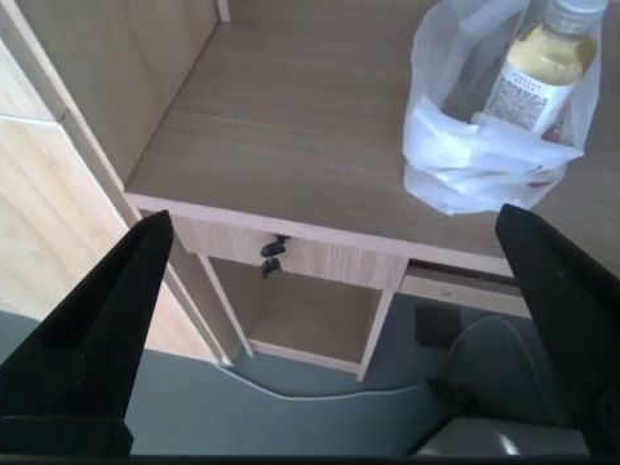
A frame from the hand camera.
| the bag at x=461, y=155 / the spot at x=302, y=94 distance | 242 mm |
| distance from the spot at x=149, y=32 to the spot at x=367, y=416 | 916 mm |
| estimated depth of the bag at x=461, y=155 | 391 mm |
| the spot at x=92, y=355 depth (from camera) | 84 mm |
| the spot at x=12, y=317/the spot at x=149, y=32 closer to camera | The spot at x=149, y=32 |
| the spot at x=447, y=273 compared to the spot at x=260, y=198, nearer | The spot at x=260, y=198 |
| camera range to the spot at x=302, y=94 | 550 mm |
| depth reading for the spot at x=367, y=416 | 1012 mm |
